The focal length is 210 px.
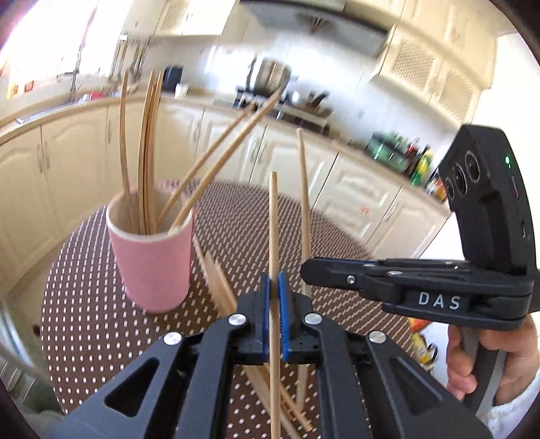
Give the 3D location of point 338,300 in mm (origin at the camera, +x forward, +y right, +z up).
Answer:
(310, 108, -117)

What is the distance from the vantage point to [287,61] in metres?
1.326

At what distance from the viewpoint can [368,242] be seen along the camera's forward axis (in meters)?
1.327

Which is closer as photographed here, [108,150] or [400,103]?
[108,150]

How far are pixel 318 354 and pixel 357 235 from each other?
4.510 feet

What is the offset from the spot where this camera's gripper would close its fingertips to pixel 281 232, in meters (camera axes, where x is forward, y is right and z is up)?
(0.286, 0.022, 0.025)

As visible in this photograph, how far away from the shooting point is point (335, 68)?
127.2 centimetres

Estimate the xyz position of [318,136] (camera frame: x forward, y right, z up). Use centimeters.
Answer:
(107.1, 26.3, 50.6)

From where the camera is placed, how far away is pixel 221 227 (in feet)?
1.209

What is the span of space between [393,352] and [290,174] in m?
1.214

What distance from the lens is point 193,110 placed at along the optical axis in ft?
3.672

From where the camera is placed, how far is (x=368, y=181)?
1125mm

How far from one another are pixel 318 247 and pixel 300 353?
358 millimetres

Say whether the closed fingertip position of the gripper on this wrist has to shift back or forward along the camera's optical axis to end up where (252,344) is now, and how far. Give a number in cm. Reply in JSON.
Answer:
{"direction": "back", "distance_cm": 6.3}

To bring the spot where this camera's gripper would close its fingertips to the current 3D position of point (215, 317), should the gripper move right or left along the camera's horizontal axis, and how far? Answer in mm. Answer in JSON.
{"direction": "left", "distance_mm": 66}

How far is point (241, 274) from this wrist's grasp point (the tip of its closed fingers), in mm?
175

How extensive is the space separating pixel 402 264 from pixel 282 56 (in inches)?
72.81

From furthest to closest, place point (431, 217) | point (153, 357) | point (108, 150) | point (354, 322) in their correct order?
point (431, 217)
point (108, 150)
point (354, 322)
point (153, 357)

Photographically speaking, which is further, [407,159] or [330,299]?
[407,159]

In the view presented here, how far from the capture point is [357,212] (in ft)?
4.056

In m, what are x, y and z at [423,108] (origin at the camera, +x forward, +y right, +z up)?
(1.109, 1.194, 0.934)

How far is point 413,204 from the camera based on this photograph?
1.125 metres

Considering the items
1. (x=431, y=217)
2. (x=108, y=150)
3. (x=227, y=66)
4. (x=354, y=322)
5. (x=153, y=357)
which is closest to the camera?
(x=153, y=357)

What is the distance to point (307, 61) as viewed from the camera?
129.3cm

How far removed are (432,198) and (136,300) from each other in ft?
5.505

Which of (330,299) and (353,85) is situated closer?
(330,299)

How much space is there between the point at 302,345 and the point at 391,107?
1.907 meters
